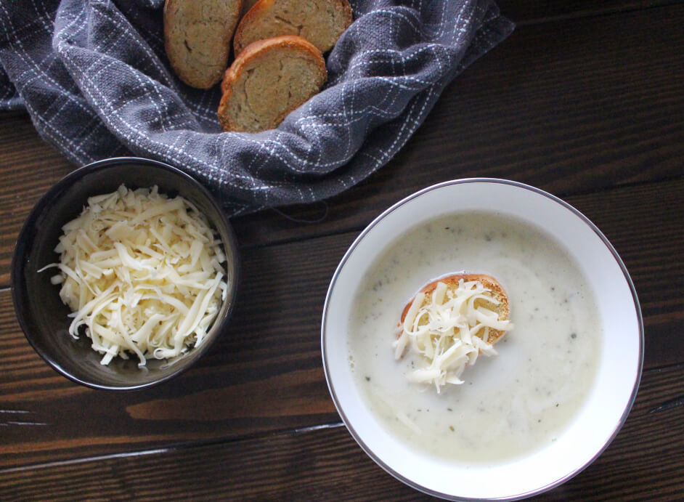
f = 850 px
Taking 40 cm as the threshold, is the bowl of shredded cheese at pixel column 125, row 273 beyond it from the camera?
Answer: yes
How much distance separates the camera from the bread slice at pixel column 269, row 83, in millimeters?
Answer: About 507 mm.
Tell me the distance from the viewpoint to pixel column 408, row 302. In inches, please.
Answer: 19.3 in from the camera.
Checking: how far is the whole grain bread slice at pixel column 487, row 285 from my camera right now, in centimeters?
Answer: Maybe 48.5 cm.
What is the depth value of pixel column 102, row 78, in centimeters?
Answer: It's about 48.4 cm away.
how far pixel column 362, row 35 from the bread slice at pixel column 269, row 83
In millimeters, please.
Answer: Around 62 mm.
